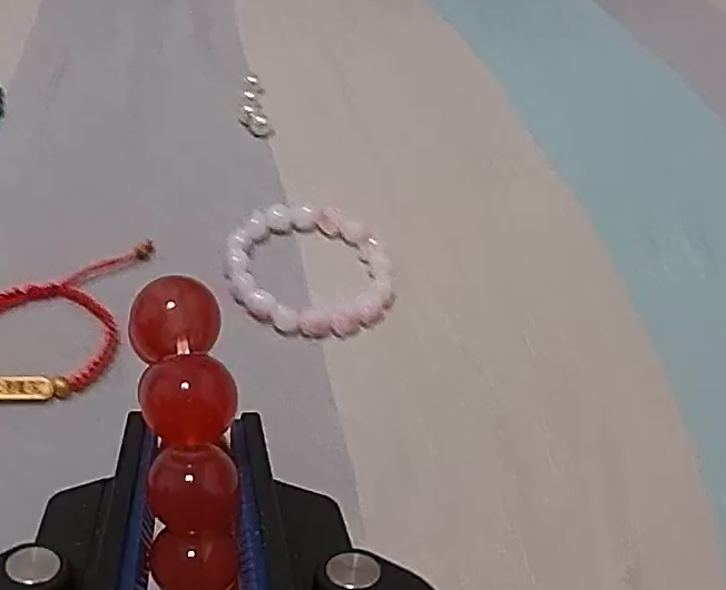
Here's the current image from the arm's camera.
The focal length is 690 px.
Operator: i need the depth for the surface at (296, 425)
Give it in millimeters. A rough figure will do.
Robot: Measured from the camera, the surface at (296, 425) is 255 millimetres away.
Operator: Where along the depth axis is the surface at (38, 325), counting from the camera in millimeters? A rough figure will do.
Robot: The picture puts the surface at (38, 325) at a depth of 261 millimetres.
Operator: Need depth of the surface at (594, 434) from the camera. Give it in millimeters. A rough figure will do.
Robot: By my estimate, the surface at (594, 434) is 269 millimetres from the camera.
Operator: which one is more distant the surface at (378, 194) or the surface at (38, 512)
Robot: Between the surface at (378, 194) and the surface at (38, 512), the object deeper in the scene is the surface at (378, 194).
Operator: Check: the surface at (43, 488) nearer than 100 millimetres to camera?
Robot: no
Operator: Please compute the straight-line distance between the surface at (38, 325) and the surface at (378, 194). Give it in millimeters. A rough figure will do.
Robot: Straight-line distance, the surface at (38, 325) to the surface at (378, 194): 172 millimetres.
Operator: i need the depth for the surface at (636, 215)
Give it in millimeters. A rough figure will do.
Robot: The distance from the camera to the surface at (636, 215) is 349 millimetres.
